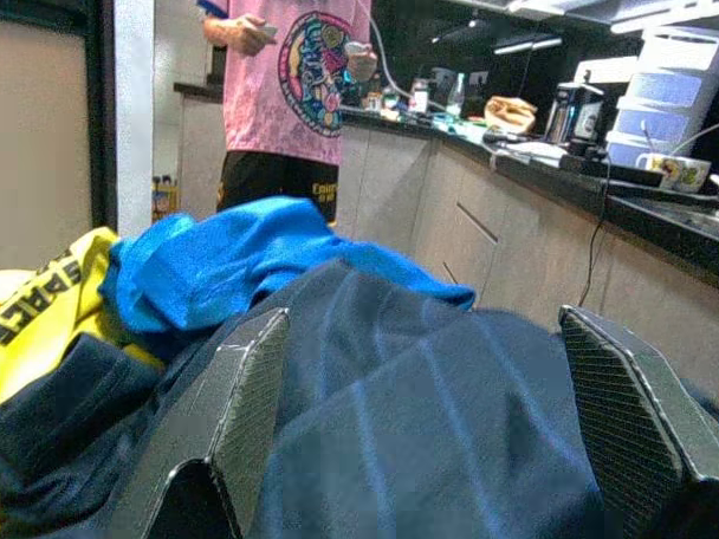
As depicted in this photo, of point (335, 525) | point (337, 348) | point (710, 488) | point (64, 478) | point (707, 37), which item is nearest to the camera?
point (710, 488)

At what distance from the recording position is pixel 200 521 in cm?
6.9

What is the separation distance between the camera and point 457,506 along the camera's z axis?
0.357 feet

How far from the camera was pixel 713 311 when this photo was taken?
0.659 m

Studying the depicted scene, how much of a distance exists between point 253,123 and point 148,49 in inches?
12.24

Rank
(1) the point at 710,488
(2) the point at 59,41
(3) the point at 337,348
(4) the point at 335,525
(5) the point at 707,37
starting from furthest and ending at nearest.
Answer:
1. (5) the point at 707,37
2. (2) the point at 59,41
3. (3) the point at 337,348
4. (4) the point at 335,525
5. (1) the point at 710,488

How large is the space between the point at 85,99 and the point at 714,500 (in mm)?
1086

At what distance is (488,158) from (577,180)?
1.765 ft

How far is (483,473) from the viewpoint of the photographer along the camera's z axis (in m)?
0.115

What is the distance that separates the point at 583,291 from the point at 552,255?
0.148 metres

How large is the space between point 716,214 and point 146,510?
3.575 feet

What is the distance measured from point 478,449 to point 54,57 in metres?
0.983

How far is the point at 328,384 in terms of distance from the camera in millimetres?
134

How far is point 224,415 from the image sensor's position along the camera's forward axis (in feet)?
0.243

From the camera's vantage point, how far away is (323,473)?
0.114 meters

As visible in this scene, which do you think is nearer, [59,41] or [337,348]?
[337,348]

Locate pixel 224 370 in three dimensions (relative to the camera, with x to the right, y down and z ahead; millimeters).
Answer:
(-23, 17, 84)

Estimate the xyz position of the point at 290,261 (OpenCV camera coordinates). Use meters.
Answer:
(-0.032, -0.004, 0.226)

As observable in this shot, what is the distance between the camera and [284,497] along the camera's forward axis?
4.31 inches

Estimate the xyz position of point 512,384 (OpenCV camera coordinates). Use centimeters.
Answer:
(4.4, 3.3, 13.7)

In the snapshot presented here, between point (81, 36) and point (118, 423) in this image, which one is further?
point (81, 36)

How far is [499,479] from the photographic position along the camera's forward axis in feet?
0.376

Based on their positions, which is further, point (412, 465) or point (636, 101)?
point (636, 101)
